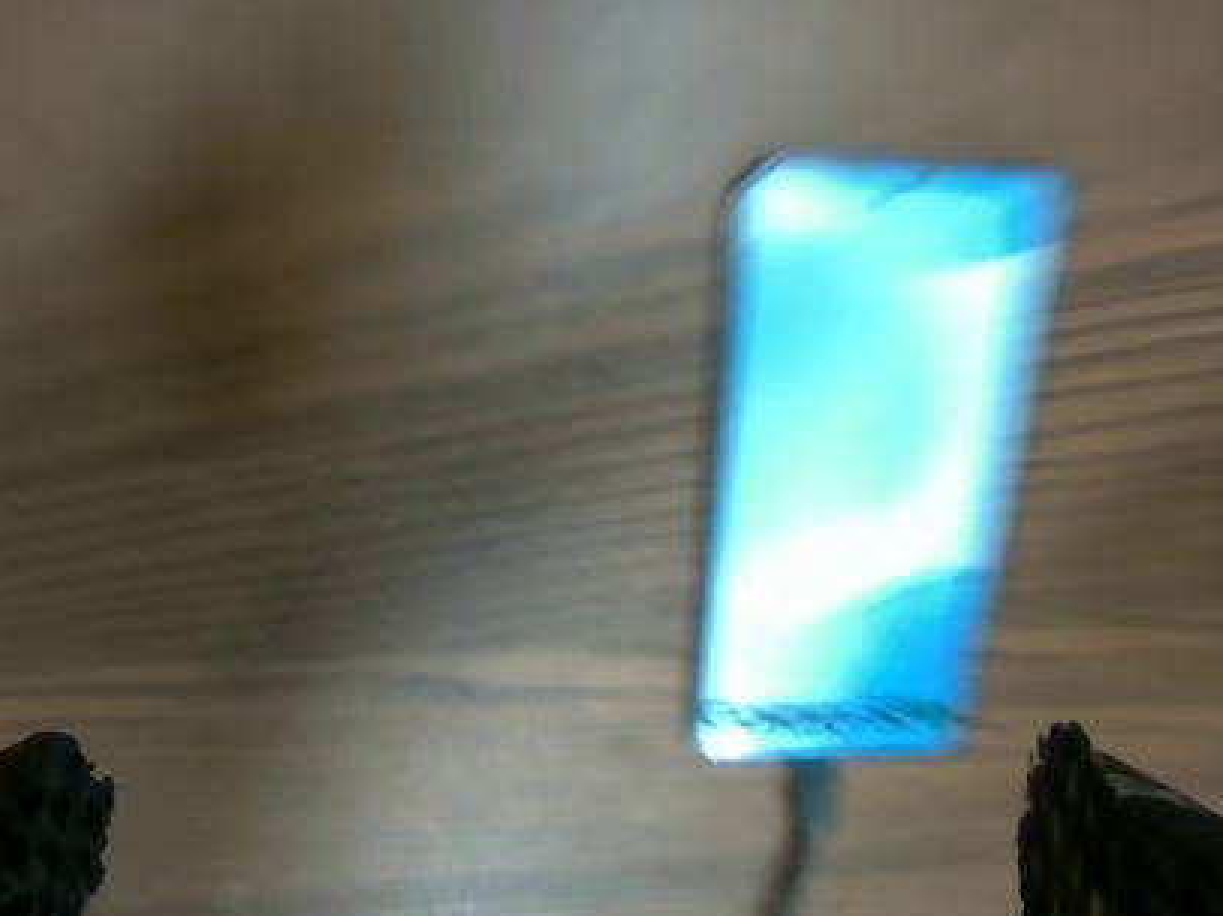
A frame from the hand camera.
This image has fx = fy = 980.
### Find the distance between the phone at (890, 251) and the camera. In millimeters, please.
About 224 millimeters.

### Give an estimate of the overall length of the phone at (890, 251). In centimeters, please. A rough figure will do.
About 16 centimeters.

